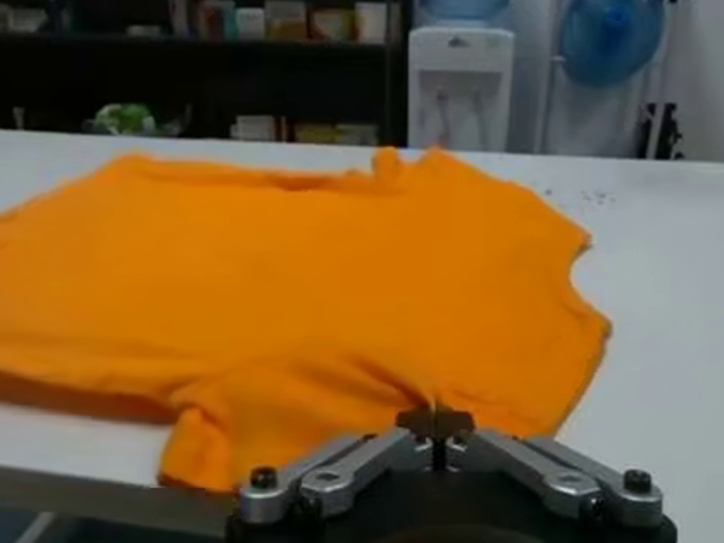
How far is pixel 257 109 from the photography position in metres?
2.139

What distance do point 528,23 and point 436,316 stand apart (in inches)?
67.62

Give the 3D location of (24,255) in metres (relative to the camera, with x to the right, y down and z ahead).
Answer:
(-0.268, -0.012, 0.474)

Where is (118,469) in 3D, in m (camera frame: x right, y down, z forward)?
(-0.112, 0.091, 0.268)

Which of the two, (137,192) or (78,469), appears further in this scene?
(137,192)

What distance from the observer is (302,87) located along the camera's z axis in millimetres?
2063

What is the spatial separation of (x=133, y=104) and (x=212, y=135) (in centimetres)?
28.8

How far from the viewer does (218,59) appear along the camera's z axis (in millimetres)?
2101

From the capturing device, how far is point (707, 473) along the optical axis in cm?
24.6

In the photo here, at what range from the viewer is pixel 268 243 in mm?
492

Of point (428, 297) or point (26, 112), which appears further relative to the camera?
point (26, 112)

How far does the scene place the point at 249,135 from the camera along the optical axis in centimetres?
207.0

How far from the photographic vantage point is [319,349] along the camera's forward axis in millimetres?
327

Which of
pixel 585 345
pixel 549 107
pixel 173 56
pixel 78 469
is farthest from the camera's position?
pixel 173 56

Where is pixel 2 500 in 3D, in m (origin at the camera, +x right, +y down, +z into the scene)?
(-0.173, 0.111, 0.284)

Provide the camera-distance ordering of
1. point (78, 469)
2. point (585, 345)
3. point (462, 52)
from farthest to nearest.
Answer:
point (462, 52) → point (585, 345) → point (78, 469)

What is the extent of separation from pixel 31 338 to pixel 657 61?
190.4 cm

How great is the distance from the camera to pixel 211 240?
1.645ft

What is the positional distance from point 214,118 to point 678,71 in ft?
5.307

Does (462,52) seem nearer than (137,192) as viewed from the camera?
No

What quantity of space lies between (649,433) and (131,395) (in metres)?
0.264

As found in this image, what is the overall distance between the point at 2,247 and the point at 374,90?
1.668 metres

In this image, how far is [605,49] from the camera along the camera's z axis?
142.7cm
